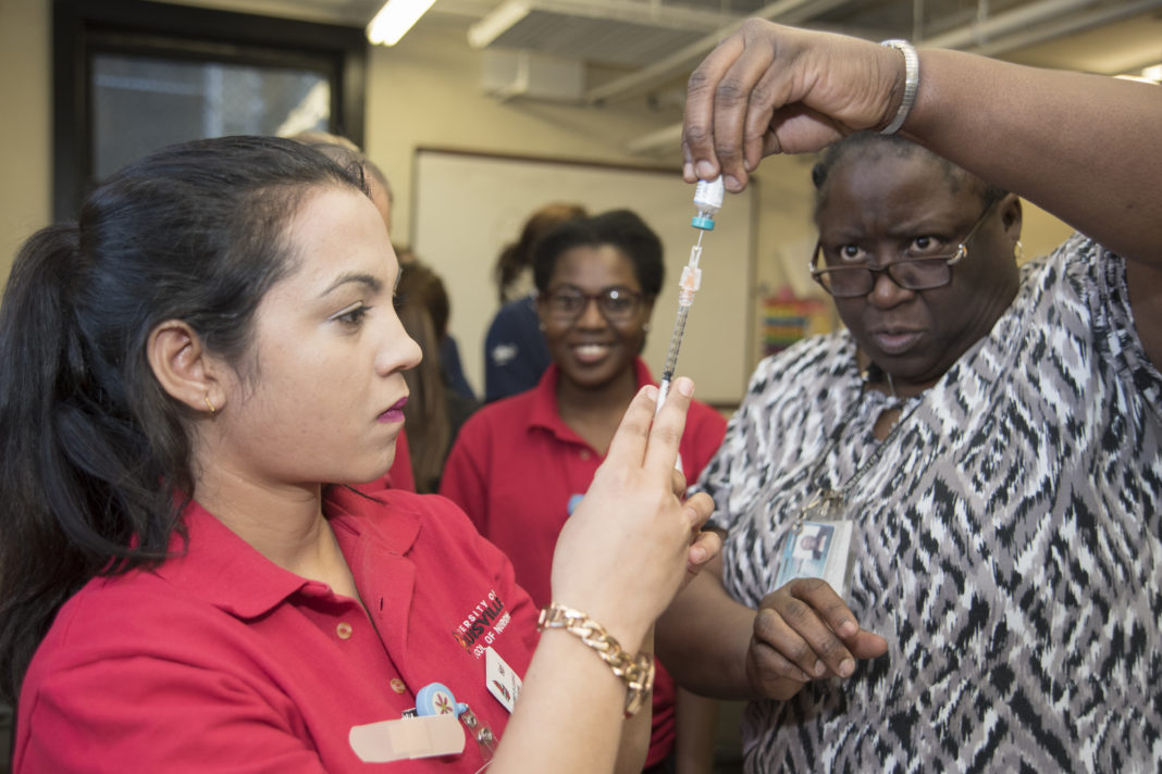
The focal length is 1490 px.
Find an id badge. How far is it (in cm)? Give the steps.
Pixel: (818, 547)
Endpoints: (810, 577), (830, 498)
Apparent size = √((830 - 810)² + (577 - 498)²) = 81 px
Physical size ≈ 6.1 cm
Distance = focal length · physical size / apparent size = 1490 · 6.1 / 81 = 112.2 cm
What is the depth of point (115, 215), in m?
0.973
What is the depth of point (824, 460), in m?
1.187
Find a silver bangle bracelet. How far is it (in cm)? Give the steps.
Pixel: (907, 83)
Endpoints: (899, 130), (907, 41)
Apparent size = √((907 - 899)² + (130 - 41)²) = 89 px
Physical size ≈ 5.6 cm
Distance = focal length · physical size / apparent size = 1490 · 5.6 / 89 = 93.8 cm
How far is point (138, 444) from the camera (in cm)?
98.5
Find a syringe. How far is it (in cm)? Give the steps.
Pixel: (690, 275)
Endpoints: (655, 412), (718, 175)
Apparent size = √((718 - 655)² + (412 - 175)²) = 245 px
Physical size ≈ 16.4 cm
Distance = focal length · physical size / apparent size = 1490 · 16.4 / 245 = 99.7 cm
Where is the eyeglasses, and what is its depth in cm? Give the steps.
Pixel: (893, 270)
Endpoints: (819, 283), (966, 253)
Apparent size = √((966 - 819)² + (283 - 253)²) = 150 px
Physical size ≈ 11.7 cm
Distance = focal length · physical size / apparent size = 1490 · 11.7 / 150 = 116.2 cm
